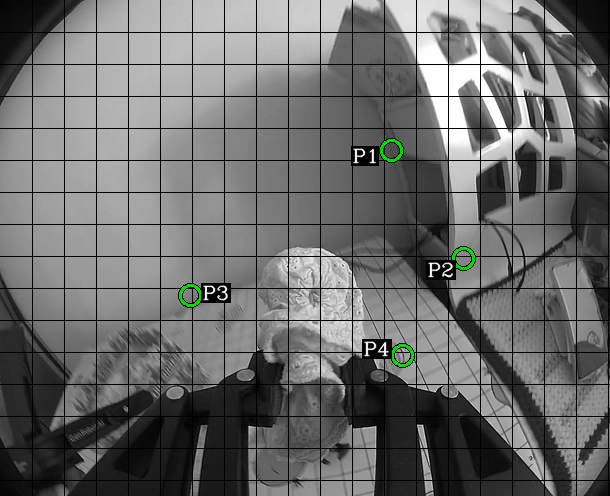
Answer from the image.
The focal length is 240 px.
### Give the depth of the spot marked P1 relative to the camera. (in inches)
18.4

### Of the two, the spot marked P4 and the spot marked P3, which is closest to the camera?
spot marked P4

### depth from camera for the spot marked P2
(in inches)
10.9

